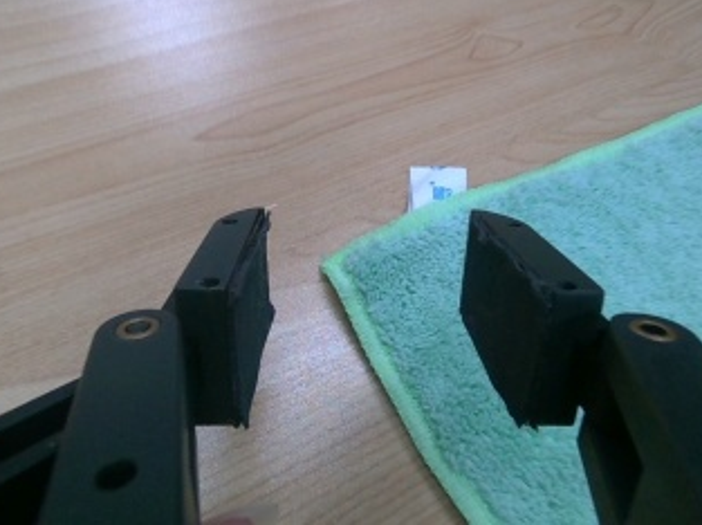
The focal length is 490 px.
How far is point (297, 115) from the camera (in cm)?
18.3
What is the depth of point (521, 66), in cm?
21.5
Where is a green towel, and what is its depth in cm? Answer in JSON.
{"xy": [671, 207], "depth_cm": 18.7}
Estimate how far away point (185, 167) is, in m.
0.164
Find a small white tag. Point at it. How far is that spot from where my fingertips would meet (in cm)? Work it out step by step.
Where the fingertips would meet: pixel (357, 234), depth ~ 10.8 cm
Small white tag: pixel (436, 182), depth ~ 17.5 cm
Ahead = object depth - fingertip depth = 17.5 - 10.8 = 6.7 cm
Right of the fingertips ~ 3.1 cm
Down from the fingertips ~ -2.2 cm
Straight-line distance = sqrt(ahead**2 + right**2 + down**2) = sqrt(6.7**2 + 3.1**2 + (-2.2)**2) = 7.7 cm
